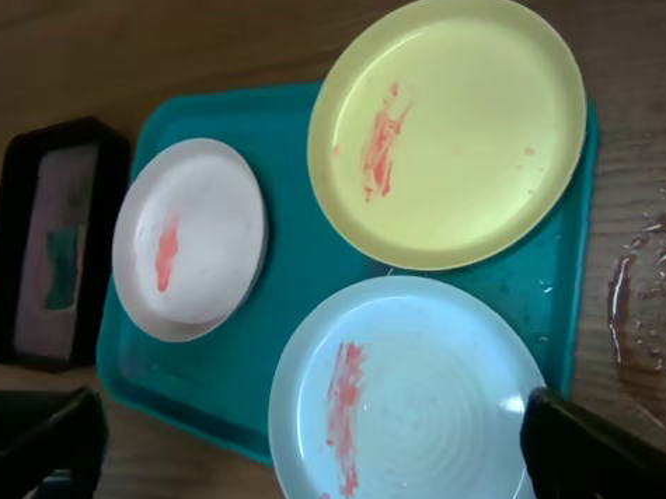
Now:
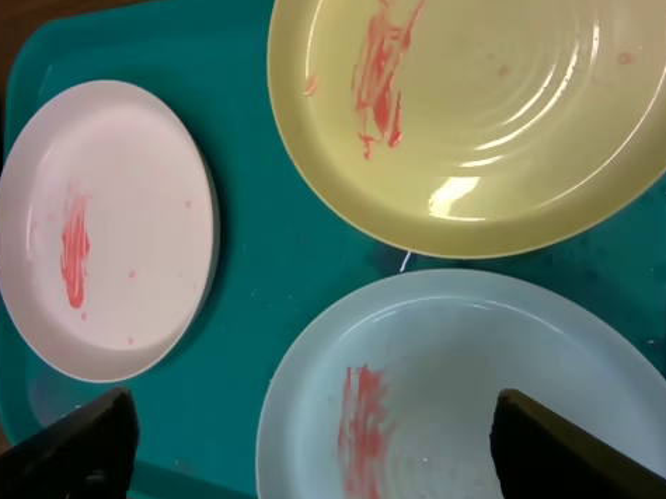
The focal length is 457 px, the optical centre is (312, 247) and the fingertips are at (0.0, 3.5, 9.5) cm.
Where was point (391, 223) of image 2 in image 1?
[378, 245]
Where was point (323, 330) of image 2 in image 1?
[325, 312]
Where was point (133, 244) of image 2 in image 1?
[207, 250]
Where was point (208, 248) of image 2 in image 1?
[257, 256]
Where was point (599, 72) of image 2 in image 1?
[513, 158]
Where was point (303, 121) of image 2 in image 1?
[328, 173]
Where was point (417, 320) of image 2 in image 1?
[389, 311]
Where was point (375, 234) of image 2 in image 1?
[365, 251]
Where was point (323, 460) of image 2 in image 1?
[316, 405]
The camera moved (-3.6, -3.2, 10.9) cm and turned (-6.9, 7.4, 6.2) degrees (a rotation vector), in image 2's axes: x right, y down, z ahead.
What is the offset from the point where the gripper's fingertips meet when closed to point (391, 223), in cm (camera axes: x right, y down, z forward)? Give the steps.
Match in image 1: (378, 245)
Lens distortion: small
With the camera's turn undone = (378, 245) rotated by (6.9, -7.4, -6.2) degrees = (315, 186)
Disparity in x = 315 − 391 = -76 px
Pixels from centre = 315 − 312 = 3 px
Depth = (focal length × move right − pixels from centre × move ahead) / disparity = (457 × (-3.6) − 3 × 10.9) / (-76) = (-1645.2 − 32.7) / (-76) = -1677.9 / (-76) = 22.1 cm
Right of the camera = (x − centre x) × depth / focal length = (391 − 312) × 22.1 / 457 = 3.8 cm
Down from the camera = (y − centre y) × depth / focal length = (223 − 247) × 22.1 / 457 = -1.2 cm
Offset = (right, down, depth) − fingertips = (3.8, -1.2, 22.1) − (0.0, 3.5, 9.5) = (3.8, -4.7, 12.6) cm
If I closed now, would that point be between the fingertips? no
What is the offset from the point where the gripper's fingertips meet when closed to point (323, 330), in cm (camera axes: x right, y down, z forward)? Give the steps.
Match in image 1: (325, 312)
Lens distortion: small
With the camera's turn undone = (325, 312) rotated by (6.9, -7.4, -6.2) degrees = (270, 258)
Disparity in y = 258 − 330 = -72 px
Pixels from centre = 258 − 247 = 11 px
Depth = (focal length × move down − pixels from centre × move ahead) / disparity = (457 × (-3.2) − 11 × 10.9) / (-72) = (-1462.4 − 119.9) / (-72) = -1582.3 / (-72) = 22.0 cm
Right of the camera = (x − centre x) × depth / focal length = (323 − 312) × 22.0 / 457 = 0.5 cm
Down from the camera = (y − centre y) × depth / focal length = (330 − 247) × 22.0 / 457 = 4.0 cm
Offset = (right, down, depth) − fingertips = (0.5, 4.0, 22.0) − (0.0, 3.5, 9.5) = (0.5, 0.5, 12.5) cm
If I closed now, would that point be between the fingertips? no
